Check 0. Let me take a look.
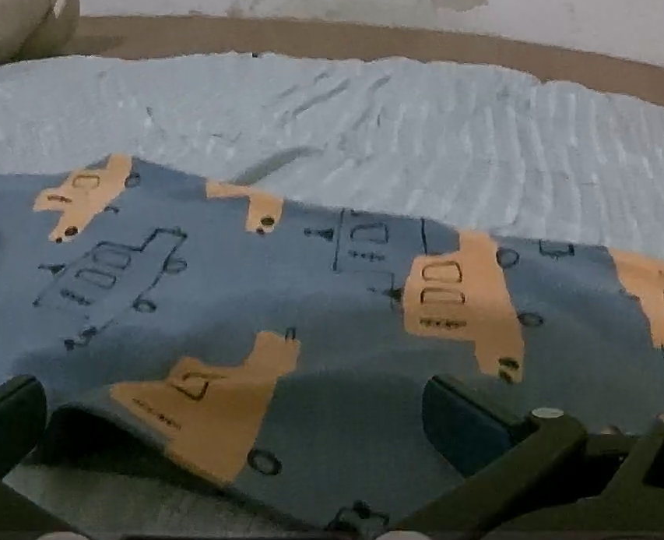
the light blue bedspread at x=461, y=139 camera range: 397 millimetres
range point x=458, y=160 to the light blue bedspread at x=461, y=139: 39 millimetres
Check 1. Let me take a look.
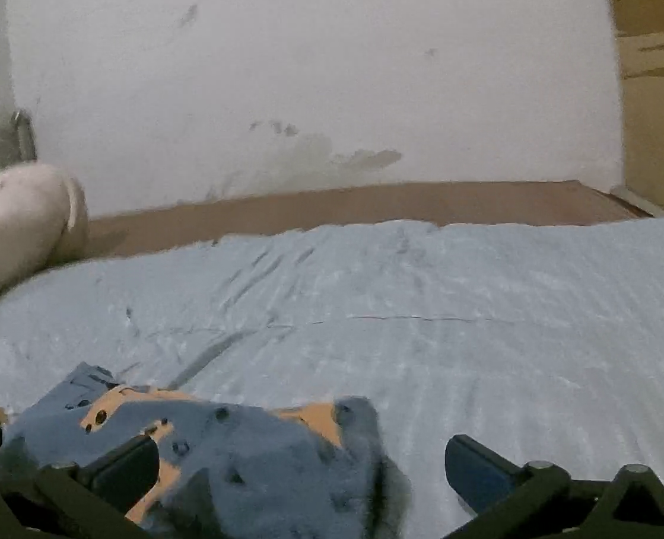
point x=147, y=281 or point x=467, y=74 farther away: point x=467, y=74
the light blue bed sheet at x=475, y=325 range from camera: 322 millimetres
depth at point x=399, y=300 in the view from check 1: 375 millimetres
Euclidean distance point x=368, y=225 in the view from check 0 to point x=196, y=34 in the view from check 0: 1080 millimetres
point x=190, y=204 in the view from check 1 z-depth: 1485 millimetres
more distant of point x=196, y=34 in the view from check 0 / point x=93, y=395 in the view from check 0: point x=196, y=34 in the view from check 0
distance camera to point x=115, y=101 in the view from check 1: 1458 millimetres
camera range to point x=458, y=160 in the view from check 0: 365 millimetres
